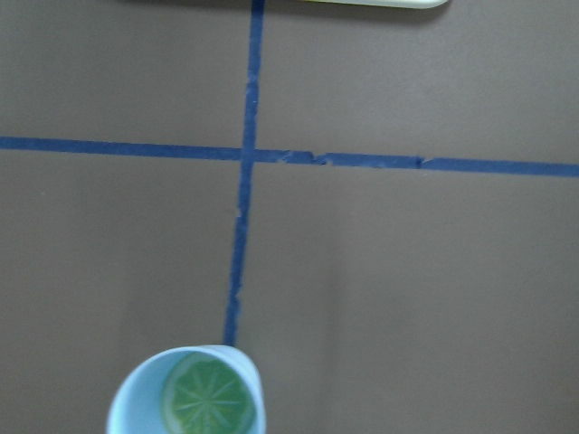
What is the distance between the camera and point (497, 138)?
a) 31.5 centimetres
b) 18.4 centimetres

a)

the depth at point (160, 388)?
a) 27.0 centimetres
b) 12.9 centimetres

a)

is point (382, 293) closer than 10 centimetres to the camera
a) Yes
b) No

b)

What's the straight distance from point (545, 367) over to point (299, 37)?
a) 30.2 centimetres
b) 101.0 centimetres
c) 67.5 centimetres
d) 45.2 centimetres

a)

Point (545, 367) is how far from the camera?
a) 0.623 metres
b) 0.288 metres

b)

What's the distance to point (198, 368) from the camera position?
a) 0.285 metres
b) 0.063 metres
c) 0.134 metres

a)

